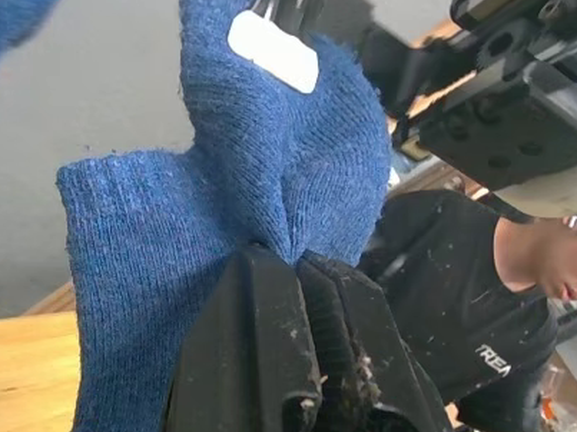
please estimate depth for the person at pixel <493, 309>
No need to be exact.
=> ~97 cm
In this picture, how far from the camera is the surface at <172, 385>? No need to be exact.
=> ~7 cm
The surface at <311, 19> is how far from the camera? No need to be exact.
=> ~13 cm
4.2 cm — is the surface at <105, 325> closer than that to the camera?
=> no
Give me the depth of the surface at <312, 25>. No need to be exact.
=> ~13 cm
